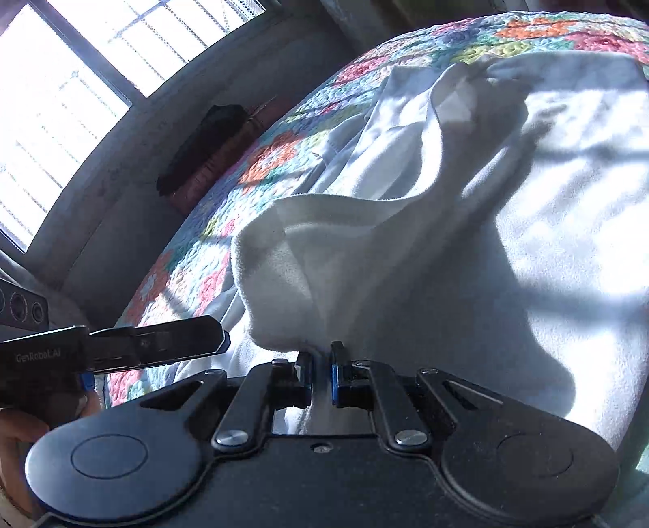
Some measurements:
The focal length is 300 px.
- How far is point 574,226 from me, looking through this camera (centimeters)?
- Estimated at 12.9 centimeters.
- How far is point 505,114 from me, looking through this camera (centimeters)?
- Estimated at 20.8 centimeters.
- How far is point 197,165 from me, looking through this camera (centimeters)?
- Estimated at 68.4 centimeters.
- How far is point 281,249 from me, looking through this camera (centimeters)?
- Estimated at 12.8 centimeters.
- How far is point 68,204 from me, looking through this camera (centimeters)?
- Estimated at 72.5 centimeters.
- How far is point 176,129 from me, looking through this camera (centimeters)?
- Estimated at 84.6 centimeters.
